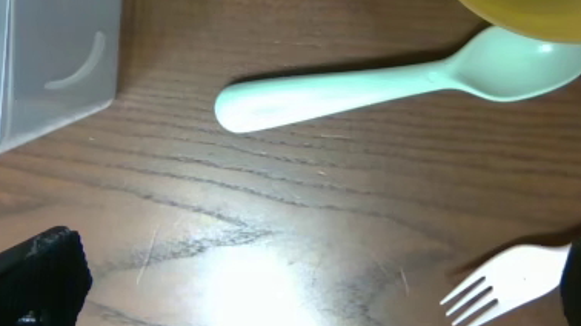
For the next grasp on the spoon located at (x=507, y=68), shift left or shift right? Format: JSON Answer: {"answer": "right"}
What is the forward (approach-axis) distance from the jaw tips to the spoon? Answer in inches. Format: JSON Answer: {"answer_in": 4.8}
